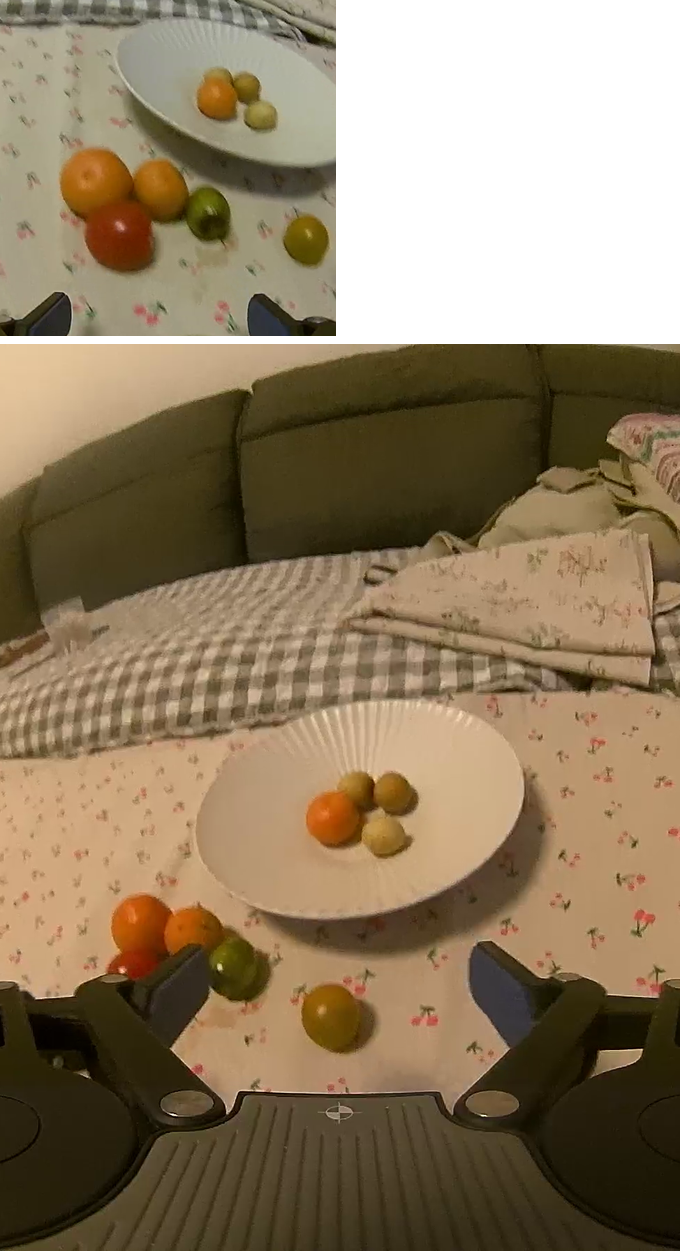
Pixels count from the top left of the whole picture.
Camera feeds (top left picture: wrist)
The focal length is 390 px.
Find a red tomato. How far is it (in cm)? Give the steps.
Location: (118, 235)
Opposite edges: (113, 204), (125, 272)
Span in the image = sqrt((125 - 113)^2 + (272 - 204)^2) = 69 px
Real span: about 3.8 cm
Depth = focal length * real span / span in the image = 390 * 3.8 / 69 = 21.5 cm
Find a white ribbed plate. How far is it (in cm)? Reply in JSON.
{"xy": [165, 67], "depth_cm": 33.1}
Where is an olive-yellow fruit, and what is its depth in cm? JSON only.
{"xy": [305, 239], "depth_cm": 23.4}
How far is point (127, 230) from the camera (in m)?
0.204
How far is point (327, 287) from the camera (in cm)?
23.5
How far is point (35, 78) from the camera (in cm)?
31.7
